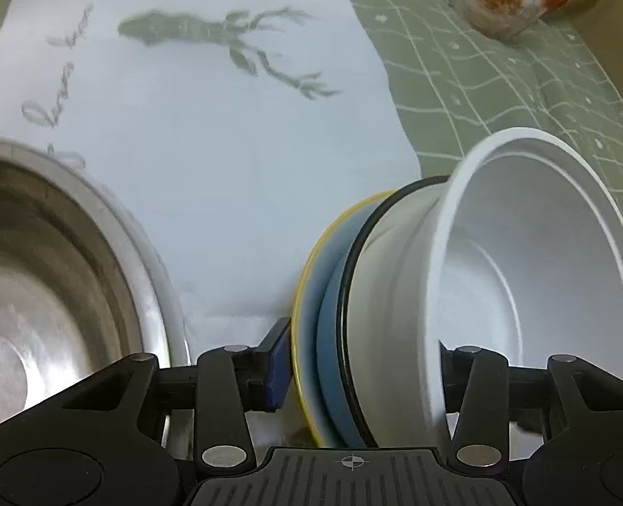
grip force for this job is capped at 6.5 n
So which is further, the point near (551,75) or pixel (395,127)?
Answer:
Farther: the point near (551,75)
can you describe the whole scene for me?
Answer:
a black gripper reaches in from the bottom, with its jaws around a stack of bowls lying on their side, the outermost one white. a shiny metal bowl sits on the left, and under everything is a white sheet with a plant print over a green patterned cover. part of a clear container with something reddish shows at the top right.
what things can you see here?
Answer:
there's a metal bowl or basin, a row of nested bowls tipped on their side, a white cloth or sheet with a plant design and writing, a green patterned cover, part of a clear container and the black gripper.
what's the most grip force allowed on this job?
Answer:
the grip force is capped at 6.5 n.
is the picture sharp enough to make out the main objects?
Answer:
yes, it's a little soft but the main objects are easy to make out.
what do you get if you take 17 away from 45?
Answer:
45 minus 17 is 28.
